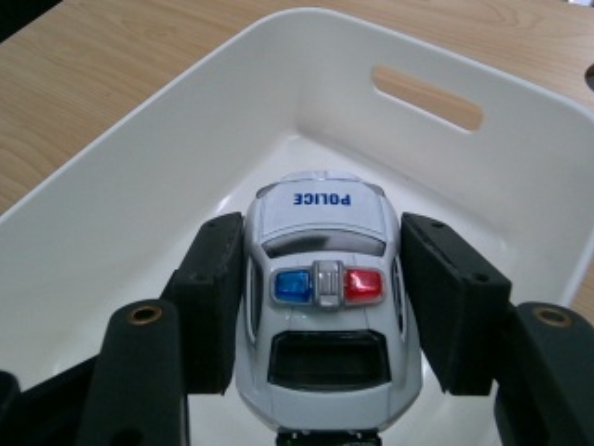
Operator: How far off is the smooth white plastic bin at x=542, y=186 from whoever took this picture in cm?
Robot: 21.2
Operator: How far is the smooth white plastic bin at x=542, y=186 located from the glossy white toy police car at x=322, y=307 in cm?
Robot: 18.1
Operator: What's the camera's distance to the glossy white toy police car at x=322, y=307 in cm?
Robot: 8.3
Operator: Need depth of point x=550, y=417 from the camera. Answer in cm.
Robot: 5.5
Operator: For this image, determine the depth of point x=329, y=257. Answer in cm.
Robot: 8.9
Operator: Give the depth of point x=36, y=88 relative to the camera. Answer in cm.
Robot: 37.3
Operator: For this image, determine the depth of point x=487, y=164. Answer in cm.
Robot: 23.1
